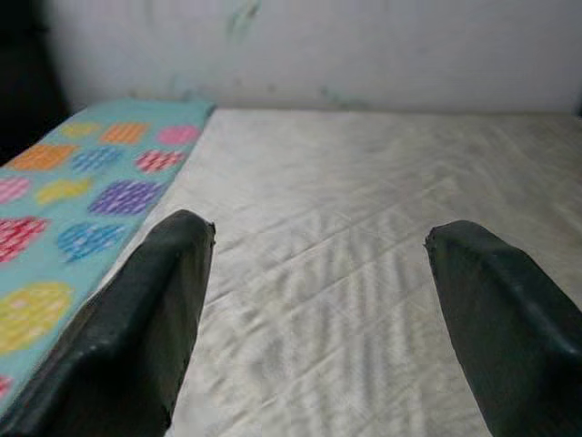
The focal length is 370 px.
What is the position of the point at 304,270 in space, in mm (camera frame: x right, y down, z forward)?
(20, 91, 641)

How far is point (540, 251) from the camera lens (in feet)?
2.26

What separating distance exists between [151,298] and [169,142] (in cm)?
106.6

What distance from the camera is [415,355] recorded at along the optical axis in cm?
51.0

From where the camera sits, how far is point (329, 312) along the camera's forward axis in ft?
1.87

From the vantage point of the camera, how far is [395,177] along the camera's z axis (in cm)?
89.1

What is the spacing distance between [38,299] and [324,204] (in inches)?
21.42

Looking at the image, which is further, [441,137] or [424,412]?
[441,137]

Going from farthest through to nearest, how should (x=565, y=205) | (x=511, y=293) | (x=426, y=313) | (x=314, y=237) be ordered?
(x=565, y=205) → (x=314, y=237) → (x=426, y=313) → (x=511, y=293)

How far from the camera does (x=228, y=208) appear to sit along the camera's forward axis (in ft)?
2.63

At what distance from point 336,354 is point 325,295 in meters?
0.11

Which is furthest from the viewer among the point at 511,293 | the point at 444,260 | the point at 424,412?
the point at 424,412

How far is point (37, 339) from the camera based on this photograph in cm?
53.7

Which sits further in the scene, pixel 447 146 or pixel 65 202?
pixel 447 146

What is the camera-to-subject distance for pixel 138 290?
63mm

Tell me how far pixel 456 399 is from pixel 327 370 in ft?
0.53

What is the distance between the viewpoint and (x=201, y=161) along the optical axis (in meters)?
0.97

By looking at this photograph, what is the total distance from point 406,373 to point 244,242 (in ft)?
1.18

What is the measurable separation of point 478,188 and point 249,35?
830mm

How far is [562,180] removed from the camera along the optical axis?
0.88 m

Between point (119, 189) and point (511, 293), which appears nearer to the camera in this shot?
point (511, 293)

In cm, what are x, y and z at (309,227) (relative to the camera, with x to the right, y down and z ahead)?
(3.4, 1.9, 73.9)

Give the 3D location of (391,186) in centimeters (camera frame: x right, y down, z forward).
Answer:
(22.8, -7.3, 86.1)
